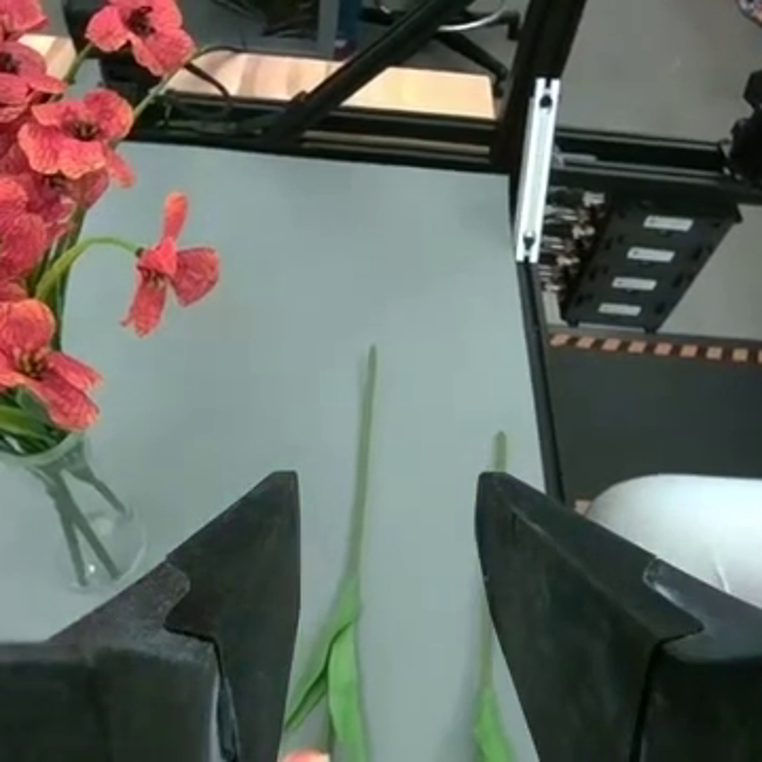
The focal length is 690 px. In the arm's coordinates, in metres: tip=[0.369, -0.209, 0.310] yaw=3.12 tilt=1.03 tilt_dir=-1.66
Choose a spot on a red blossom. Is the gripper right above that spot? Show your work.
Red blossom: pixel (176, 267)
Spot straight below the gripper: below the picture
Error right in the picture ≈ -0.047 m
Error up in the picture ≈ 0.083 m
Picture right, in the arm's axes = (cos(yaw), sin(yaw)) = (cos(3.12), sin(3.12)) = (-1.000, 0.022)
Picture up, in the arm's axes = (-sin(yaw), cos(yaw)) = (-0.022, -1.000)
Move = error right × picture right + error up × picture up = -0.047 × (-1.000, 0.022) + 0.083 × (-0.022, -1.000) = (0.045, -0.084) m
Target = tip + move = (0.369, -0.209) + (0.045, -0.084) = (0.414, -0.293) m
Distance to move = √(0.045² + (-0.084)²) = 0.095 m
Lined up (within 0.02 m)? 0.095 ≥ 0.02, so no
